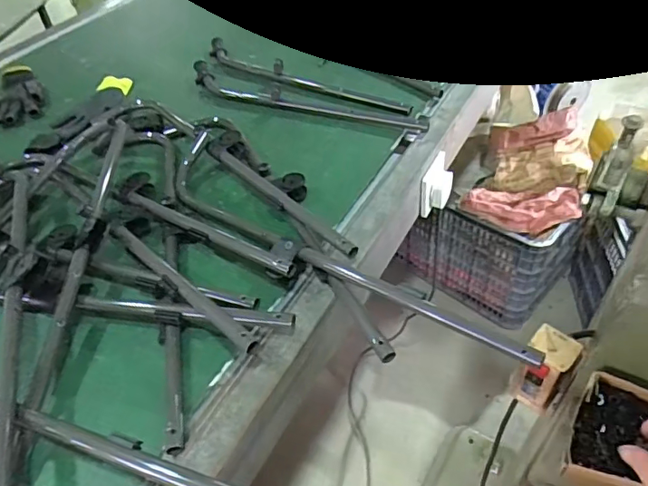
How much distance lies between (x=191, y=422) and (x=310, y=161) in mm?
508

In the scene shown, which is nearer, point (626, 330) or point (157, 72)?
point (626, 330)

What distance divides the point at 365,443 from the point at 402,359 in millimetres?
291

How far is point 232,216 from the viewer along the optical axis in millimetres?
818

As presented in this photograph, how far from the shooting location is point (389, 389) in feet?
4.92

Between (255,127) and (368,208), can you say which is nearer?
(368,208)

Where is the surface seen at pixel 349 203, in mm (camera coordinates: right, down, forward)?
(42, -66, 846)

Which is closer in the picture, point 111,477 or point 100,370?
point 111,477

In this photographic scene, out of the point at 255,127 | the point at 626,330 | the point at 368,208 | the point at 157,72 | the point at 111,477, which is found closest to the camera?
the point at 626,330

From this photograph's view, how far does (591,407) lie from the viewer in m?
0.47

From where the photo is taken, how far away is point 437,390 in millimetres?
1481

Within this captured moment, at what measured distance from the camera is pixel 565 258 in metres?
1.64

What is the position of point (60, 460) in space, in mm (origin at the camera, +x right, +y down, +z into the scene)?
(-291, 240, 567)

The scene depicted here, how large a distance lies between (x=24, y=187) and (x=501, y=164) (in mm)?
1223

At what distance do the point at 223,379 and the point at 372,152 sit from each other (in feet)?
1.59

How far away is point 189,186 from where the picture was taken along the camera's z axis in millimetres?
870

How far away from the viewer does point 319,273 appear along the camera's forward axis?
26.86 inches

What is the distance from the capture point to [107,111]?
3.467 ft

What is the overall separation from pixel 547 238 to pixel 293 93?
813 mm

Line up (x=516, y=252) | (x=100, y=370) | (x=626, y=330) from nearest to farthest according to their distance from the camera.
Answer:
(x=626, y=330)
(x=100, y=370)
(x=516, y=252)

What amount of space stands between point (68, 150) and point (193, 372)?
520 millimetres

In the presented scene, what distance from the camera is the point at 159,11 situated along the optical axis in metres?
1.42

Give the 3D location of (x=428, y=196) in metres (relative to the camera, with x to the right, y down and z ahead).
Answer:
(0.182, -0.081, 0.883)
